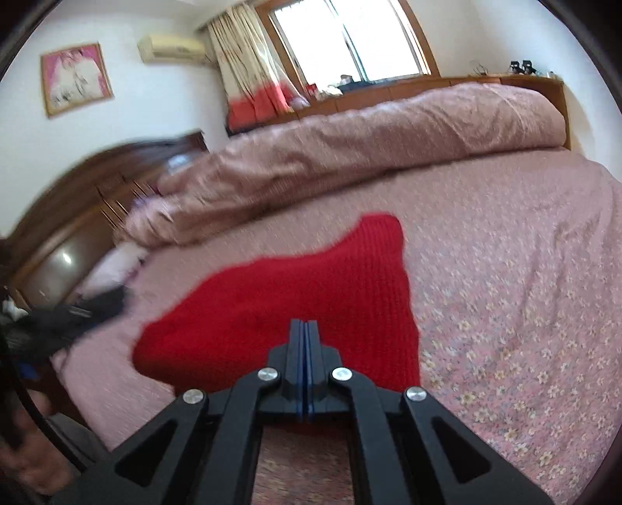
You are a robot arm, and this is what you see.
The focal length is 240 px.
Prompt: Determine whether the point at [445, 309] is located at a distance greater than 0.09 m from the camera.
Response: Yes

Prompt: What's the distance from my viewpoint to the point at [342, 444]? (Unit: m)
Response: Roughly 0.139 m.

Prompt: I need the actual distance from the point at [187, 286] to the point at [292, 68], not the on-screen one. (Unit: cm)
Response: ~268.0 cm

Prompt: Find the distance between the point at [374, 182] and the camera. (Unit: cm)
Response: Around 51.3 cm.

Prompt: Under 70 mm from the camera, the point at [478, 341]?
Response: No

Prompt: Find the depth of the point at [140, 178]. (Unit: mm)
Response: Somewhere near 1236 mm.

